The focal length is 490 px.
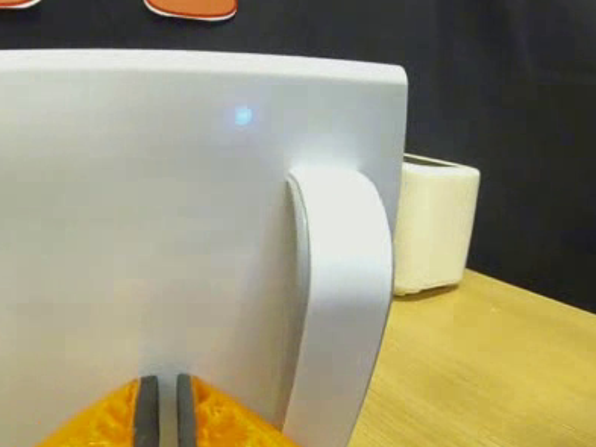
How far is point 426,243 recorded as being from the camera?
0.542 meters

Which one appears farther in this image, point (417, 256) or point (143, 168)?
point (417, 256)

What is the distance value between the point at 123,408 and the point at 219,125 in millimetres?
90

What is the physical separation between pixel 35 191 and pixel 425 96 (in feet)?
2.598

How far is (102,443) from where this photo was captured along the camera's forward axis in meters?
0.097

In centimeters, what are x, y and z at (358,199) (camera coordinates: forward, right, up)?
(13.0, 1.6, 0.7)

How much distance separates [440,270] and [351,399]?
0.453 meters

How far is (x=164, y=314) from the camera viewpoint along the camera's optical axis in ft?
0.434

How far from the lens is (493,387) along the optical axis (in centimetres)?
38.8

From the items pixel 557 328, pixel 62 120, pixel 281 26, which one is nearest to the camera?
pixel 62 120

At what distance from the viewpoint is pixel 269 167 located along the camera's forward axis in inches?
5.06

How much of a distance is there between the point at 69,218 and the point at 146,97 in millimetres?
41

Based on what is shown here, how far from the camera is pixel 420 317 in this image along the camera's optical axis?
0.516 metres

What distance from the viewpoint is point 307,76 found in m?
0.126

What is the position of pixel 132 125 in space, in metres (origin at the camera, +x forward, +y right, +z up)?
(0.113, -0.041, 0.028)

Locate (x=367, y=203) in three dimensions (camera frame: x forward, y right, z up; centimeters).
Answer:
(13.0, 1.9, 0.6)

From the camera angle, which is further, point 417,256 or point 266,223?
point 417,256

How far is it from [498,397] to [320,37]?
63.5 centimetres

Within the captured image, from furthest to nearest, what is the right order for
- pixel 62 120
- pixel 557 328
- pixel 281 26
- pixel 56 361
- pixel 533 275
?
1. pixel 533 275
2. pixel 281 26
3. pixel 557 328
4. pixel 56 361
5. pixel 62 120

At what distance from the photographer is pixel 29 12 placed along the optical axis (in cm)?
55.5

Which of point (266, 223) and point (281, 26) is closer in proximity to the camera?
point (266, 223)

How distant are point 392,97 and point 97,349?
0.120 metres

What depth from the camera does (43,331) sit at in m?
0.123
